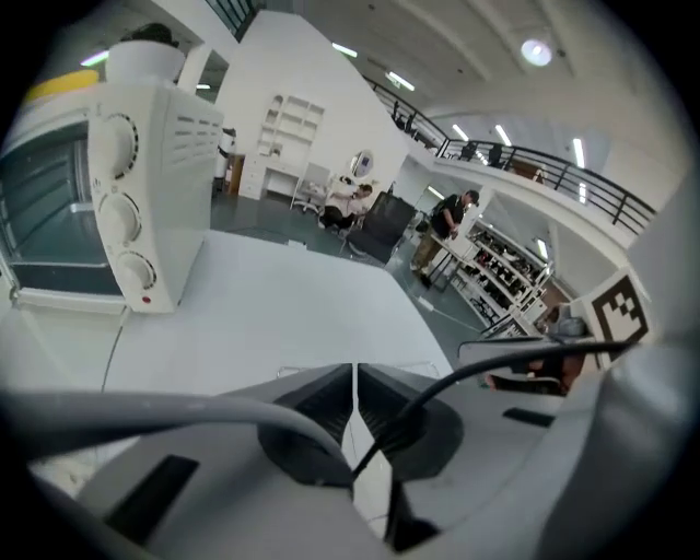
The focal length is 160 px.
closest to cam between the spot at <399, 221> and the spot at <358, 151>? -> The spot at <399, 221>
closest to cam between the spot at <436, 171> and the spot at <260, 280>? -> The spot at <260, 280>
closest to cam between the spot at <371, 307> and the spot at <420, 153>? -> The spot at <371, 307>
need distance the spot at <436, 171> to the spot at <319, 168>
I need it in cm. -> 375 centimeters
